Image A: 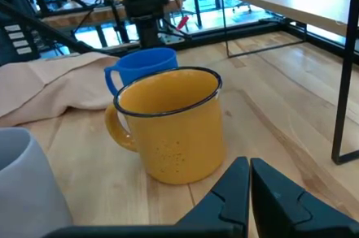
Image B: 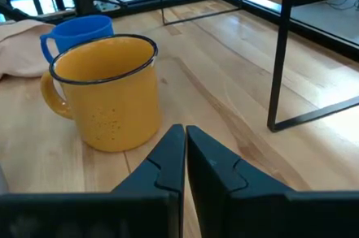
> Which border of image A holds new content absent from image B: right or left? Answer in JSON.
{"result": "left"}
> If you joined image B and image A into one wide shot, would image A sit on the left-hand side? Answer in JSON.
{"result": "yes"}
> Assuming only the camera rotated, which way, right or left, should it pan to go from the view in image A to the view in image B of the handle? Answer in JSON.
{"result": "right"}
